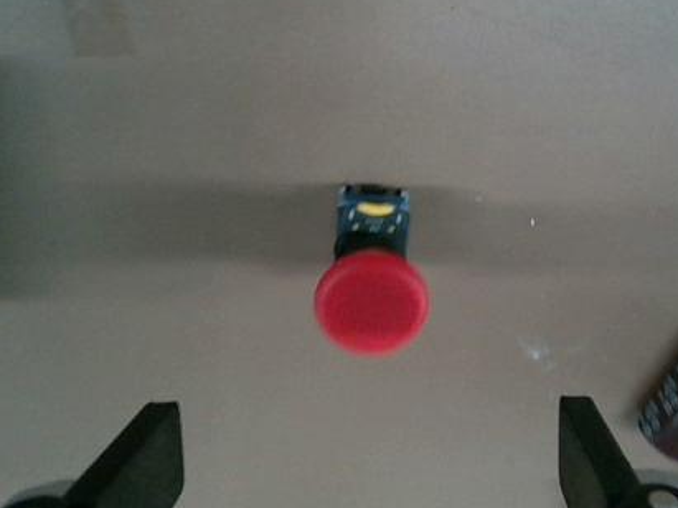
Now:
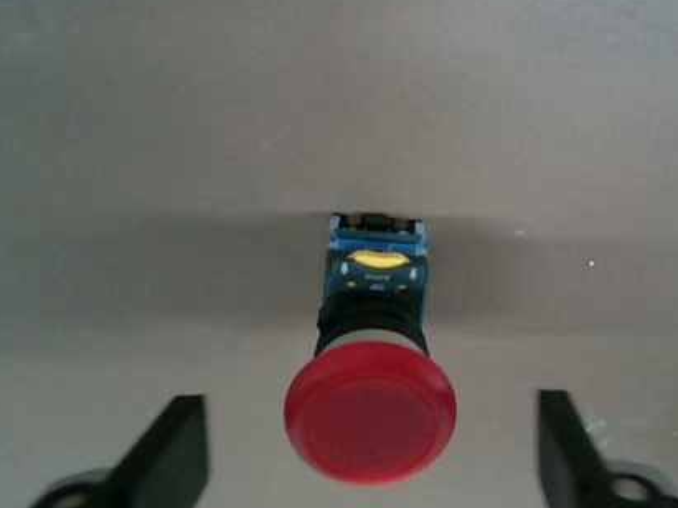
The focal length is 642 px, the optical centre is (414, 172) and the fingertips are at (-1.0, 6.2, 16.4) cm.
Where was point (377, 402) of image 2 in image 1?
[376, 291]
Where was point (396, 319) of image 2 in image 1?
[388, 248]
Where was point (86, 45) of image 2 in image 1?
[166, 63]
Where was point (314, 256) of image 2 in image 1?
[326, 216]
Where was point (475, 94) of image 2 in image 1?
[443, 97]
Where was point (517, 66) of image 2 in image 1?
[472, 76]
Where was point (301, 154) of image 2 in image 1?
[317, 140]
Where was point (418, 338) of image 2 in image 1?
[403, 259]
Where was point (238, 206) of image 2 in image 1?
[271, 178]
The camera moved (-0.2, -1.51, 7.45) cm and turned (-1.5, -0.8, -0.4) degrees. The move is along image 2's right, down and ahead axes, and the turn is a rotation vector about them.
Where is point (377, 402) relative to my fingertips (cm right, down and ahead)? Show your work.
Same point in image 1: (376, 291)
Lens distortion: small
Without the rotation = (376, 291) rotated by (1.5, 0.8, 0.4) degrees = (384, 273)
Disparity in y = 273 - 402 = -129 px
Pixels from centre = 273 - 172 = 101 px
Depth = (focal length * move down - pixels from centre * move ahead) / disparity = (642 * (-1.51) - 101 * 7.45) / (-129) = (-969.42 - 752.45) / (-129) = -1721.87 / (-129) = 13.3 cm
Right of the camera = (x - centre x) * depth / focal length = (377 - 414) * 13.3 / 642 = -0.8 cm
Down from the camera = (y - centre y) * depth / focal length = (402 - 172) * 13.3 / 642 = 4.8 cm
Offset = (right, down, depth) - fingertips = (-0.8, 4.8, 13.3) - (-1.0, 6.2, 16.4) = (0.2, -1.4, -3.1) cm
Is that point where the fingertips would close? maybe
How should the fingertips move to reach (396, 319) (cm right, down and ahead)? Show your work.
Same point in image 1: (388, 248)
Lens distortion: small
Without the rotation = (388, 248) rotated by (1.5, 0.8, 0.4) degrees = (397, 231)
Disparity in y = 231 - 319 = -88 px
Pixels from centre = 231 - 172 = 59 px
Depth = (focal length * move down - pixels from centre * move ahead) / disparity = (642 * (-1.51) - 59 * 7.45) / (-88) = (-969.42 - 439.55) / (-88) = -1408.97 / (-88) = 16.0 cm
Right of the camera = (x - centre x) * depth / focal length = (396 - 414) * 16.0 / 642 = -0.4 cm
Down from the camera = (y - centre y) * depth / focal length = (319 - 172) * 16.0 / 642 = 3.7 cm
Offset = (right, down, depth) - fingertips = (-0.4, 3.7, 16.0) - (-1.0, 6.2, 16.4) = (0.6, -2.5, -0.4) cm
Is that point where the fingertips would close? no
